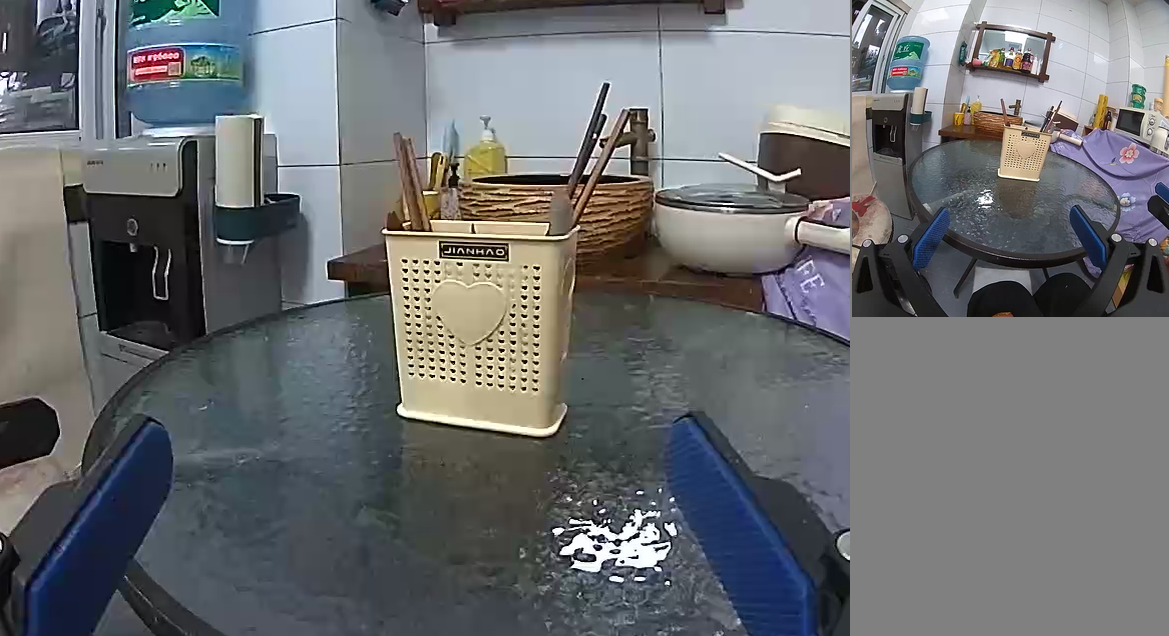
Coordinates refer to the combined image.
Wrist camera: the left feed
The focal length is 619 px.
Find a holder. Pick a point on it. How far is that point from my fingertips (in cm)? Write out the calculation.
Where the fingertips would meet: at (421, 408), depth ≈ 12.9 cm
Holder: at (480, 329), depth ≈ 45.5 cm
Forward = object depth - fingertip depth = 45.5 - 12.9 = 32.6 cm
Right of the fingertips ≈ 4.8 cm
Down from the fingertips ≈ 3.2 cm
Total distance = sqrt(forward^2 + right^2 + down^2) = sqrt(32.6^2 + 4.8^2 + 3.2^2) = 33.1 cm
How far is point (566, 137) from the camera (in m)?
1.426
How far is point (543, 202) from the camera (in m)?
1.028
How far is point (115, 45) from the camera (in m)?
1.267
